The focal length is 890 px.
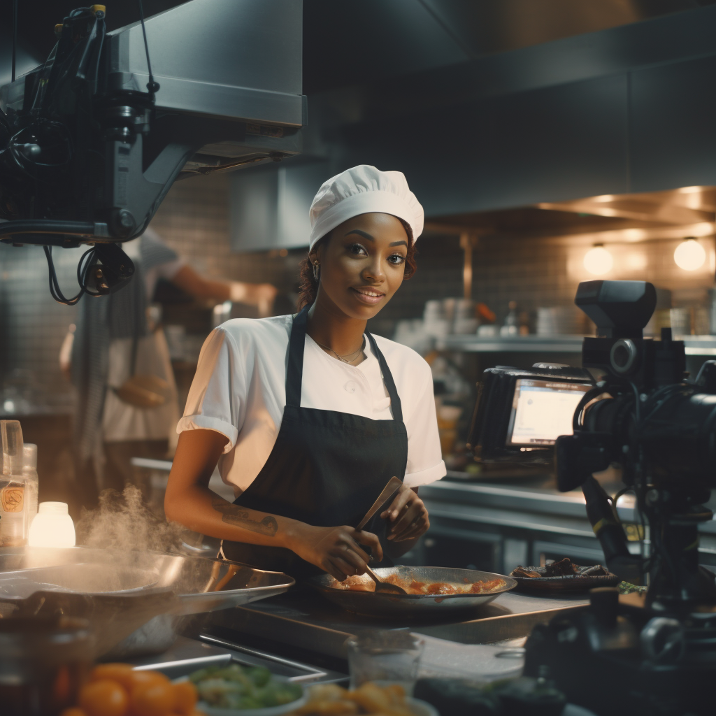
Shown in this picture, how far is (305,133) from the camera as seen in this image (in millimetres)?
4160

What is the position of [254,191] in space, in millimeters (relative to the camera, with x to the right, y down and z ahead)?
(-553, -888, 4762)

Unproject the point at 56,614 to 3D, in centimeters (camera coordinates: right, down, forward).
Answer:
(-37, 31, 110)

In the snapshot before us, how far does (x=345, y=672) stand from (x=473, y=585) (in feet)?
1.07

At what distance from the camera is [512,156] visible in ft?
12.0

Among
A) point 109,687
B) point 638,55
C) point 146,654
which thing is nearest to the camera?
point 109,687

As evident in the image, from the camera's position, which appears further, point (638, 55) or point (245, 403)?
point (638, 55)

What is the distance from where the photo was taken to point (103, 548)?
1.45 metres

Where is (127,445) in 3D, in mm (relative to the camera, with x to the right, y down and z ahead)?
(-1134, 432, 4402)

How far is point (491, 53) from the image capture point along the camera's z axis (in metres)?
3.20

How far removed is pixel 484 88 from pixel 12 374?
398 centimetres

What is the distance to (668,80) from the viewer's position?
3.20 m

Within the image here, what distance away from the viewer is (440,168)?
3902 mm

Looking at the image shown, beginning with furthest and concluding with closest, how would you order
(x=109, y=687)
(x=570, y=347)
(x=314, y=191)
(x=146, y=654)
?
1. (x=314, y=191)
2. (x=570, y=347)
3. (x=146, y=654)
4. (x=109, y=687)

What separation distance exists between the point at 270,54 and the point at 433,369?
125 inches

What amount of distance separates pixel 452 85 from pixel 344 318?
6.74 feet

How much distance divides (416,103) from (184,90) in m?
2.69

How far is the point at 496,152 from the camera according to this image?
146 inches

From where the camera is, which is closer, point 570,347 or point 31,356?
point 570,347

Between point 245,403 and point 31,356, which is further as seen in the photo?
point 31,356

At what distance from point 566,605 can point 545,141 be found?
249 centimetres

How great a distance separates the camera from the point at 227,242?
6266 mm

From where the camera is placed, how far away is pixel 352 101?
382cm
